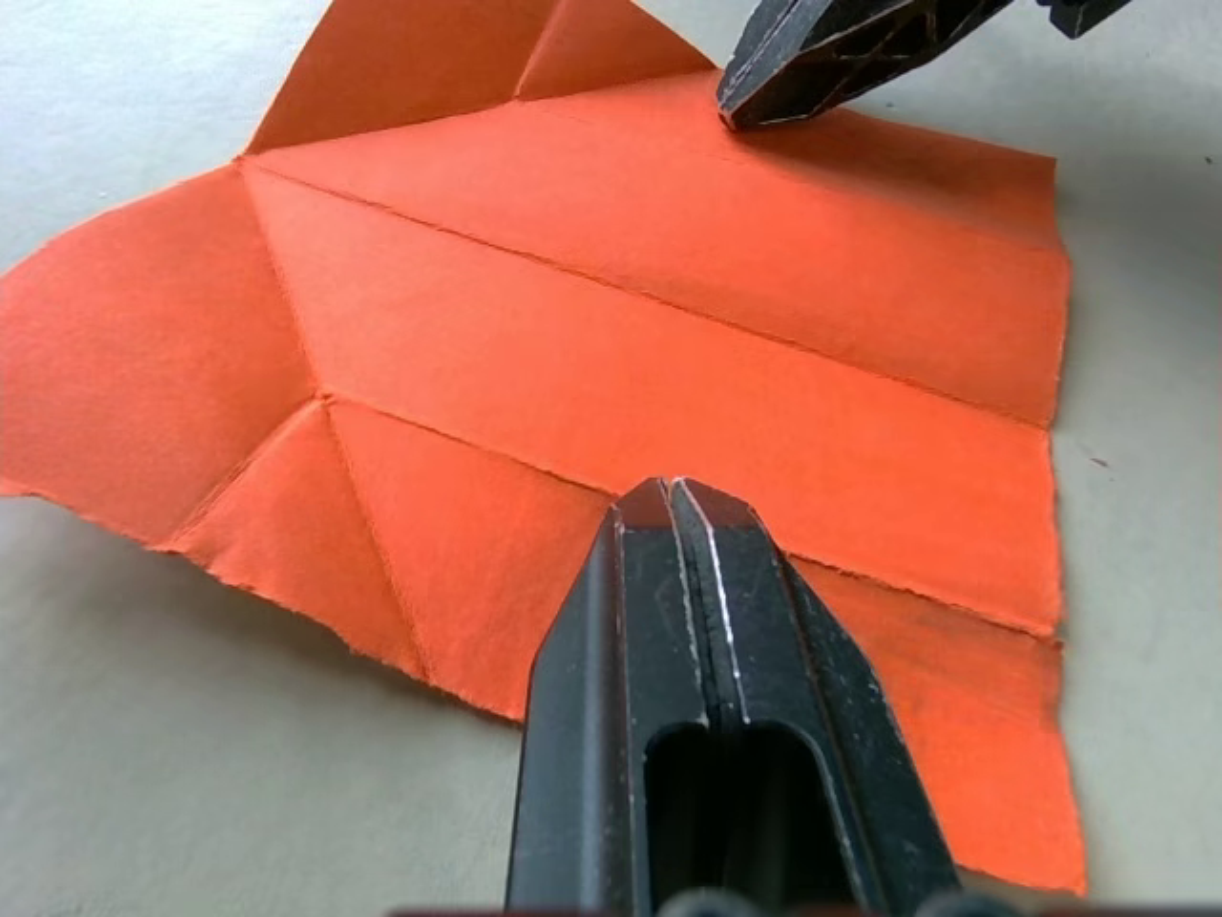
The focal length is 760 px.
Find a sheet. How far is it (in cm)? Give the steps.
Location: (631, 323)
Opposite edges: (110, 211), (1056, 517)
Apparent size = √((1056 − 110)² + (517 − 211)²) = 994 px
True size ≈ 14.4 cm
Distance from the camera = focal length × true size ÷ apparent size = 760 × 14.4 ÷ 994 = 11.0 cm
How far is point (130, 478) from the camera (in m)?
0.08
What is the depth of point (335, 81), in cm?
13.3
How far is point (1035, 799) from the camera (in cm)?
8.8
